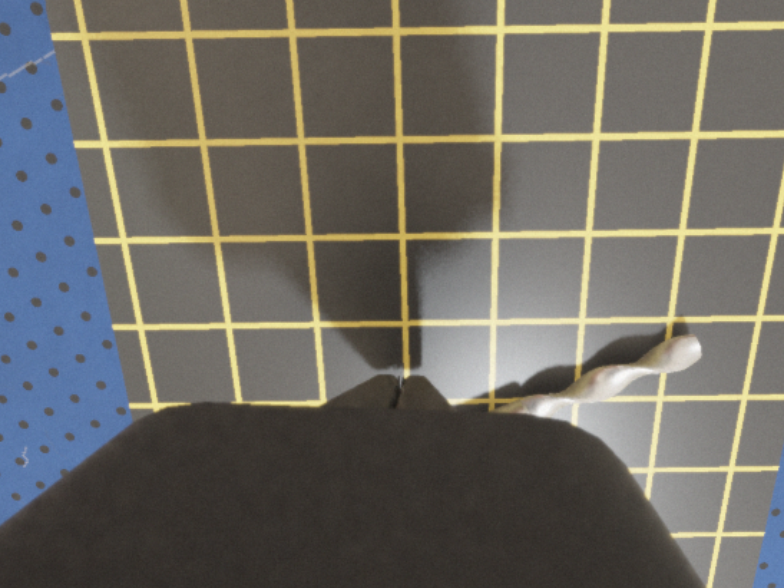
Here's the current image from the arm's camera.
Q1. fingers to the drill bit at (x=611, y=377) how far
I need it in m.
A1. 0.062 meters

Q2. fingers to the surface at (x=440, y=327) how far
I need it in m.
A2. 0.021 meters

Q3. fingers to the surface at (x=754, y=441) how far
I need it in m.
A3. 0.116 meters

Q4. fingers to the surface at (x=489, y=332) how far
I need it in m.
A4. 0.031 meters

